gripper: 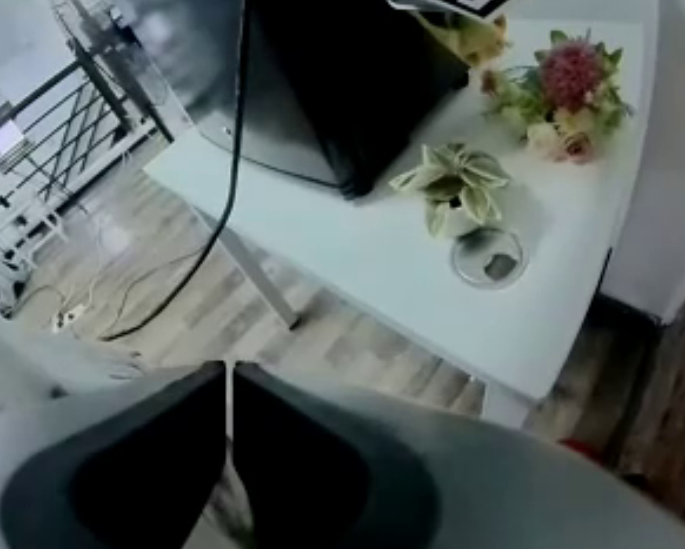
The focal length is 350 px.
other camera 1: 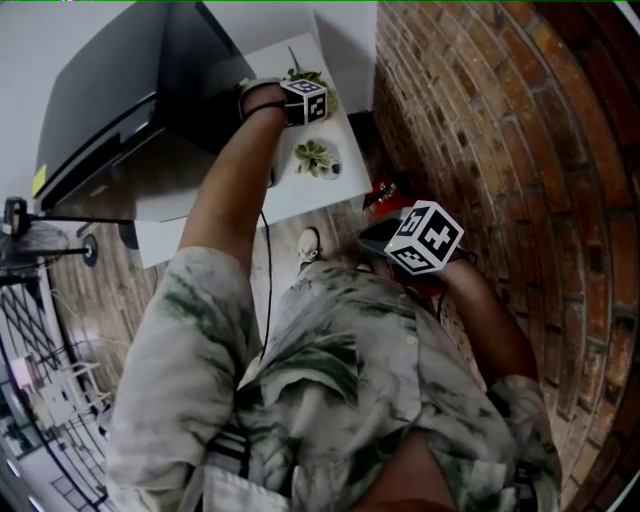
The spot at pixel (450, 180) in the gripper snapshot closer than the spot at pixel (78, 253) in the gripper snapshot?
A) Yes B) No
A) Yes
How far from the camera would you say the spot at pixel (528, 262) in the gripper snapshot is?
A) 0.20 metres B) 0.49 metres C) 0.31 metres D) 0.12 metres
C) 0.31 metres
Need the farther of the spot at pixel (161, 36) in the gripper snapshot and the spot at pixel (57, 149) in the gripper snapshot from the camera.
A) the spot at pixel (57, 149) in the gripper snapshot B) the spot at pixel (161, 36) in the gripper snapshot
A) the spot at pixel (57, 149) in the gripper snapshot
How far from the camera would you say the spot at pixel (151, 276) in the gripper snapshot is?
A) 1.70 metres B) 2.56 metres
A) 1.70 metres
